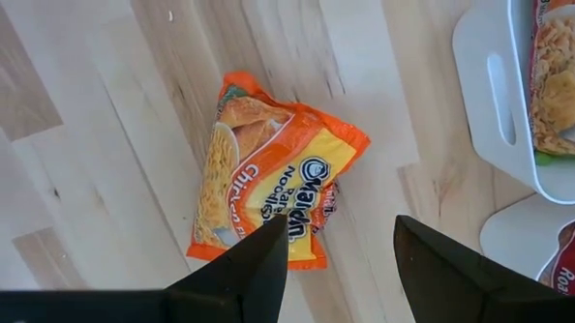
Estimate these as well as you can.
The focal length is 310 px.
the topmost orange packet located at <283, 146> left/right of gripper = left
end effector advance needed to reach the topmost orange packet located at <283, 146> (millimeters) = 110
